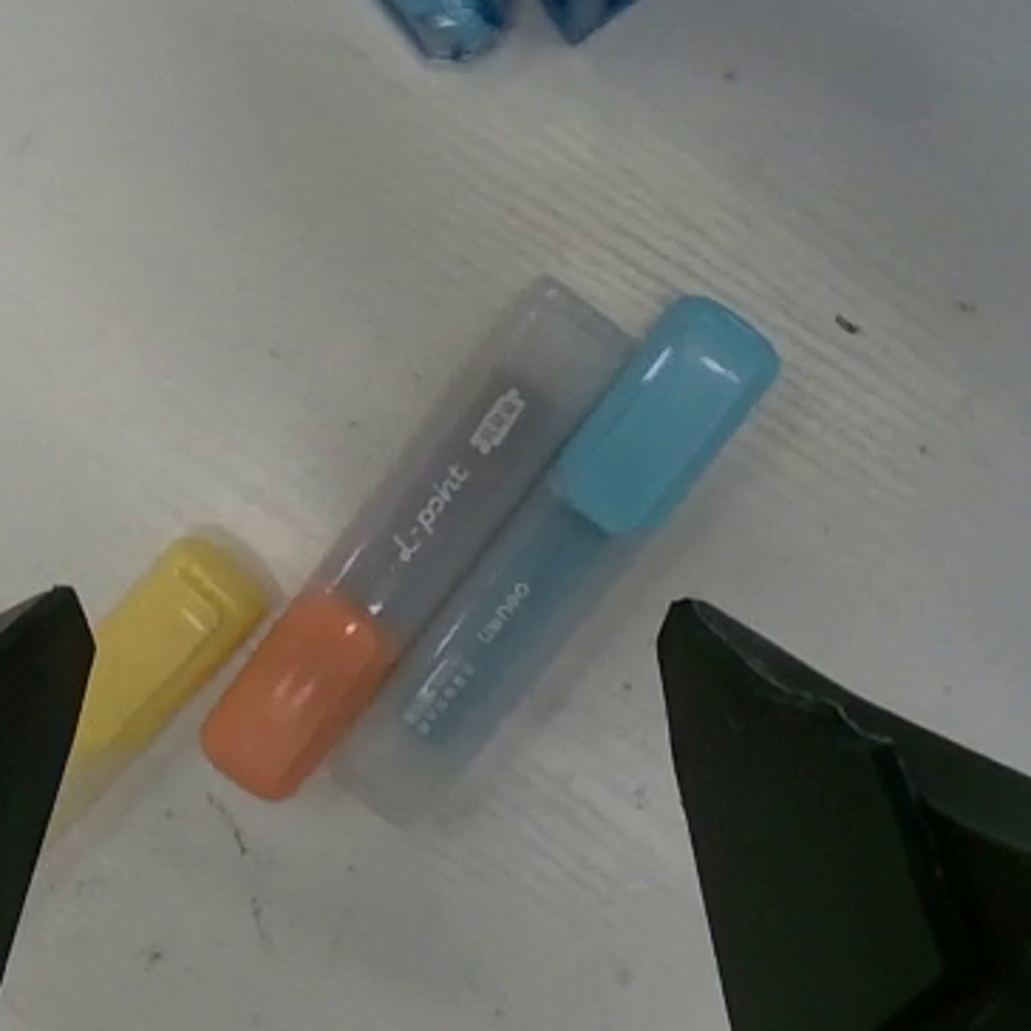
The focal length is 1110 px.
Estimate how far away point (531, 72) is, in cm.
21.4
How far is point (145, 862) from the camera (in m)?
0.24
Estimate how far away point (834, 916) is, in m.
0.09
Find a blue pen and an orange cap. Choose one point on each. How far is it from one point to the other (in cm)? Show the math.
Blue pen: pixel (703, 369), depth ≈ 20.4 cm
Orange cap: pixel (318, 667), depth ≈ 21.6 cm
Gap across the image ≈ 9.1 cm
Depth gap = 21.6 - 20.4 = 1.2 cm
Total distance = √(gap across the image² + depth gap²) = √(9.1² + 1.2²) = 9.2 cm
